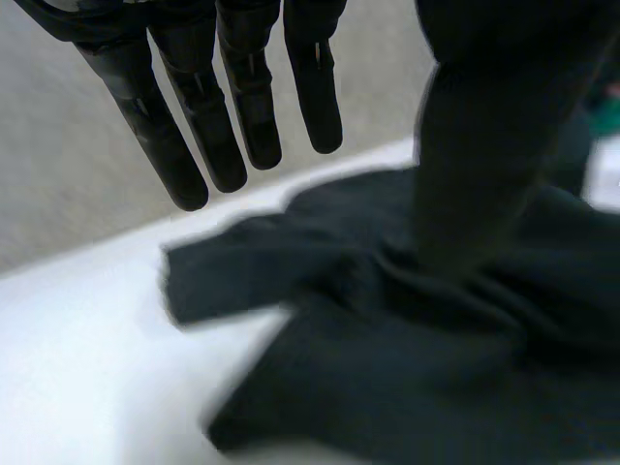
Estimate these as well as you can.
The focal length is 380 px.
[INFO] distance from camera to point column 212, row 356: 0.30 m.
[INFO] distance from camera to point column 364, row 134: 0.93 m.
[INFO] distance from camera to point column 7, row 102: 0.57 m.
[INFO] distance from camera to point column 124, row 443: 0.24 m.
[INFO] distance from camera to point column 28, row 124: 0.59 m.
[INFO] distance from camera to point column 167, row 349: 0.32 m.
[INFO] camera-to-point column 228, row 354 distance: 0.30 m.
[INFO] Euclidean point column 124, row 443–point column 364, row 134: 0.83 m.
